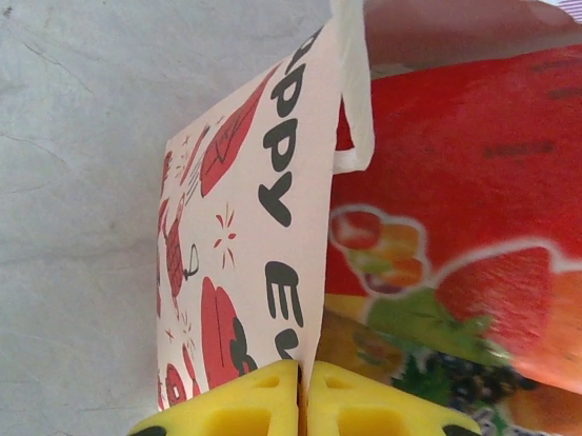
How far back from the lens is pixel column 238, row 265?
13 centimeters
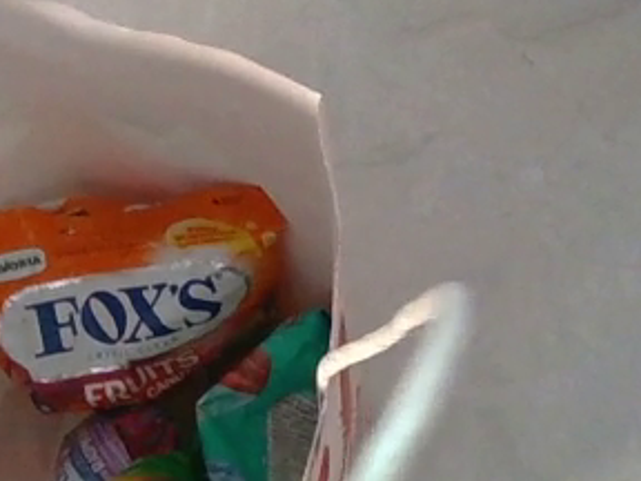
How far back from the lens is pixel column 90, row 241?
28 centimeters
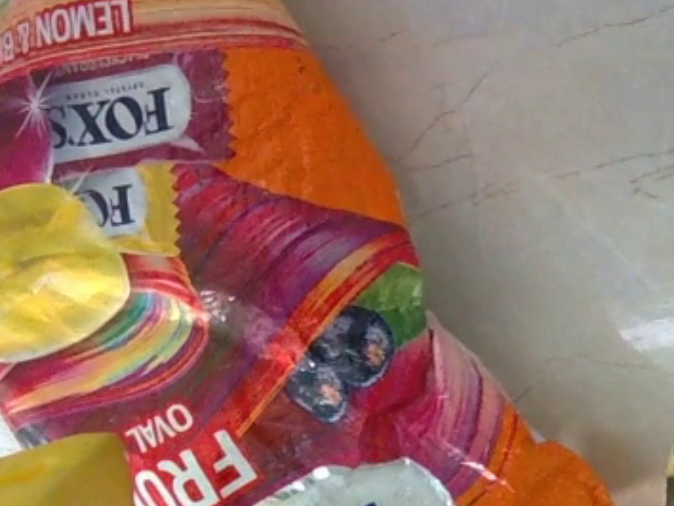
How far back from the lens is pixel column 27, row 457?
9 centimeters
